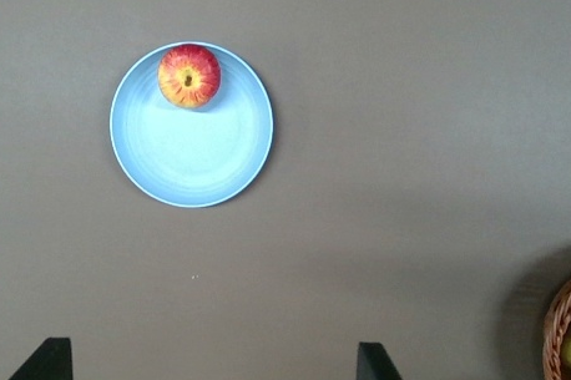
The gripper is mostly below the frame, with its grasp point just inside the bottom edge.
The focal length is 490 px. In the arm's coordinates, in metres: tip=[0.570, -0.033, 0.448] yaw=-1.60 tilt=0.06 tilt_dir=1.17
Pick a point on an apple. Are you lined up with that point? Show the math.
Apple: pixel (187, 66)
Spot straight below the gripper: (258, 212)
Error right in the image ~ -0.074 m
Error up in the image ~ 0.173 m
Image right, in the arm's axes = (cos(yaw), sin(yaw)) = (cos(-1.60), sin(-1.60)) = (-0.029, -1.000)
Image up, in the arm's axes = (-sin(yaw), cos(yaw)) = (1.000, -0.029)
Move = error right * image right + error up * image up = -0.074 * (-0.029, -1.000) + 0.173 * (1.000, -0.029) = (0.175, 0.069) m
Goal = tip + move = (0.570, -0.033) + (0.175, 0.069) = (0.745, 0.036) m
Distance to move = sqrt(0.175**2 + 0.069**2) = 0.188 m
Lined up (within 0.02 m)? 0.188 >= 0.02, so no
